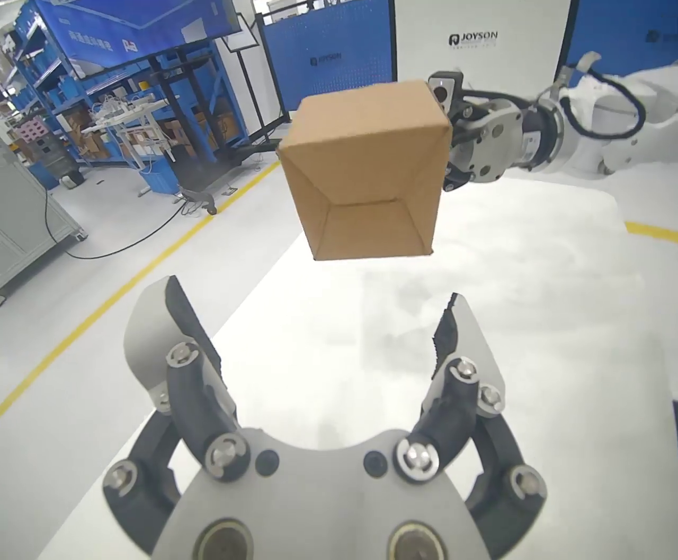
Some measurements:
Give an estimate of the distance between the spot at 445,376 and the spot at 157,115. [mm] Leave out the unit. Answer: 3035
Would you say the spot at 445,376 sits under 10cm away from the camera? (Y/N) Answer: Y
